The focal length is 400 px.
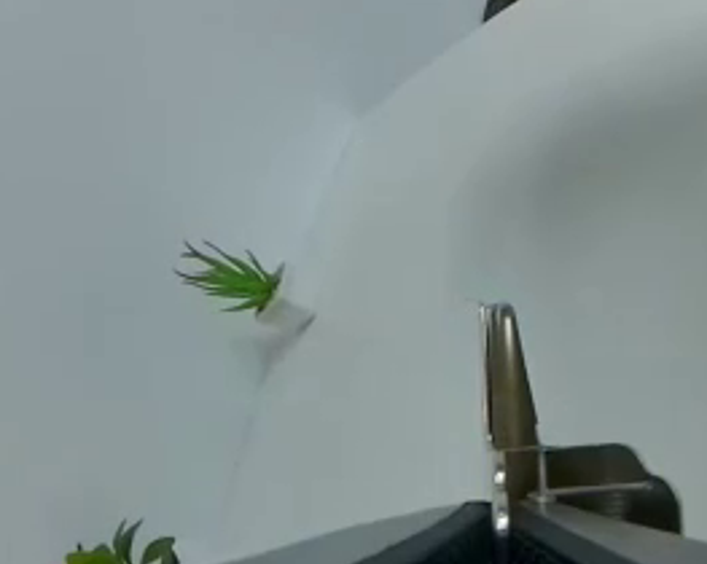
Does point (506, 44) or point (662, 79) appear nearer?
point (662, 79)

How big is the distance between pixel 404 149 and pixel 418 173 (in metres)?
0.069

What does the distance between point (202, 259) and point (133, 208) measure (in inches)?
4.75

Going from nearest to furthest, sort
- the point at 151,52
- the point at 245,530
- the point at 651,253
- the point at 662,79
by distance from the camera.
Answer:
the point at 651,253
the point at 662,79
the point at 245,530
the point at 151,52

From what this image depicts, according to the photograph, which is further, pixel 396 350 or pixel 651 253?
pixel 396 350

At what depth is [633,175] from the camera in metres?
0.180

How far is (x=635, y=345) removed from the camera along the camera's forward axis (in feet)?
0.468

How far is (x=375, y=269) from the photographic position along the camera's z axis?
364 mm

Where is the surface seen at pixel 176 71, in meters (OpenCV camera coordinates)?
(-0.235, -0.262, 0.503)

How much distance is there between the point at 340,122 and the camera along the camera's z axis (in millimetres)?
636

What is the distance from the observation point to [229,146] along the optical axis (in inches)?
20.67

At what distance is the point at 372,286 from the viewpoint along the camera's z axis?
353mm

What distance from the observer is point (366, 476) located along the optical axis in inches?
10.03

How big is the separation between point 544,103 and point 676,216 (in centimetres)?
16.3

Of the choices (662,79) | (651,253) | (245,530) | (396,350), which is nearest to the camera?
(651,253)

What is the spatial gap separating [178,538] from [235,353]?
20.1 centimetres

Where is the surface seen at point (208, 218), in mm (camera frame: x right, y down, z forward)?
(-169, -72, 488)

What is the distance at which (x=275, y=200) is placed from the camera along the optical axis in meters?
0.543

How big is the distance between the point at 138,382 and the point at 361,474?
0.864ft

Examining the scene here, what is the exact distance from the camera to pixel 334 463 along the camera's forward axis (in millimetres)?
291

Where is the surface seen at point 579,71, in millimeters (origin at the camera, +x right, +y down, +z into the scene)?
(159, -166, 256)

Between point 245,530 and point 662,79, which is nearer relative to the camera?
point 662,79

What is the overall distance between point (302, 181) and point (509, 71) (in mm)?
320
